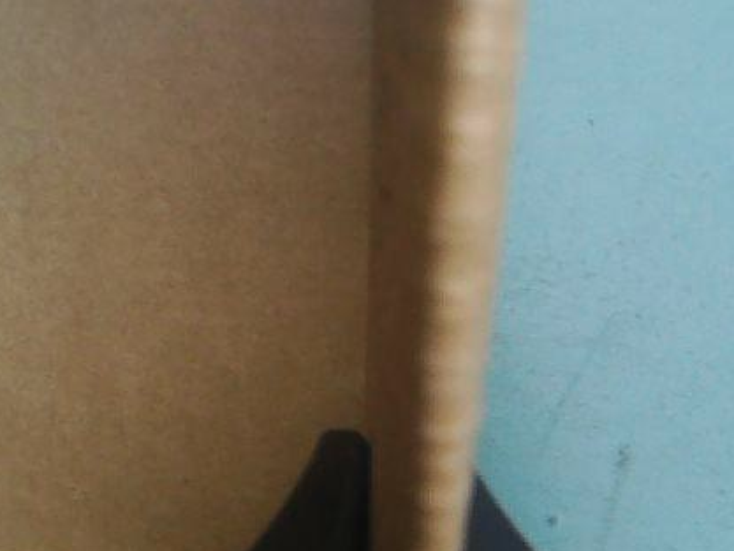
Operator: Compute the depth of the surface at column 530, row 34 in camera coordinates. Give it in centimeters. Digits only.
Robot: 40.0
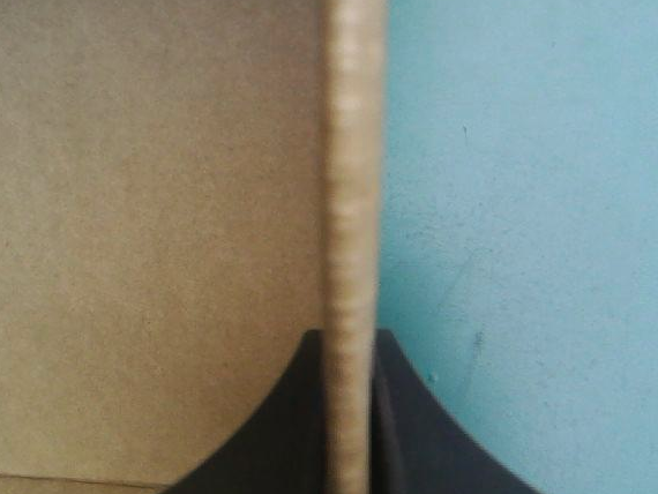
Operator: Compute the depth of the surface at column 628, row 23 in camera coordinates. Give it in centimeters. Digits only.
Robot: 39.4
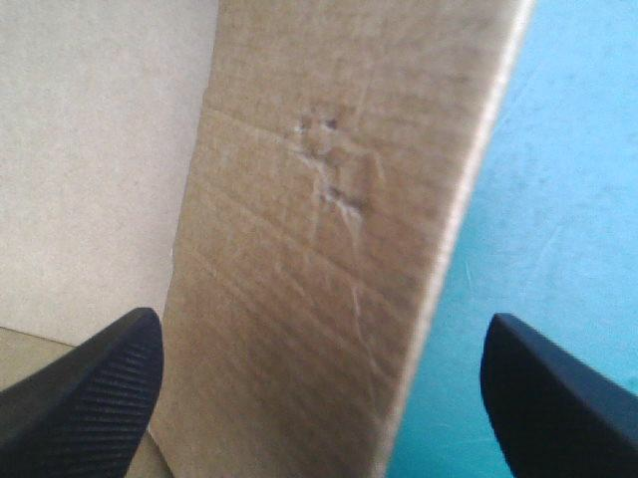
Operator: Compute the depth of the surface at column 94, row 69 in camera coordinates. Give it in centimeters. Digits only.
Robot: 19.0
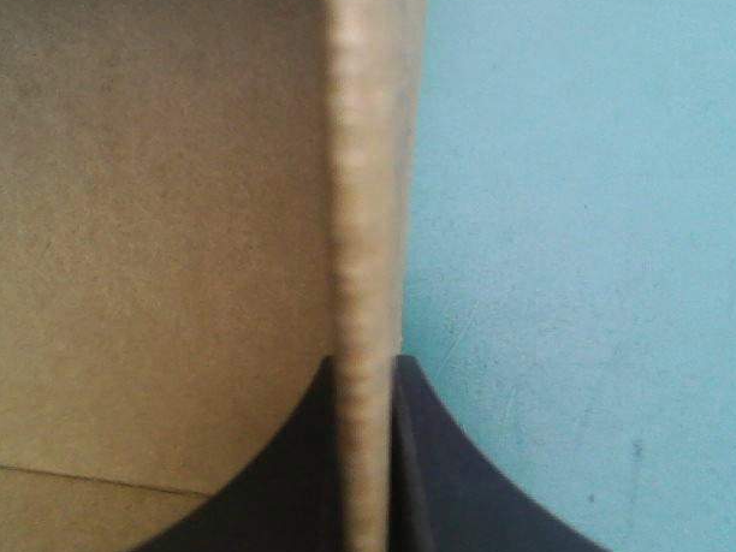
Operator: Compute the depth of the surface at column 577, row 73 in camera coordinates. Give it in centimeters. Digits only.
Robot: 41.0
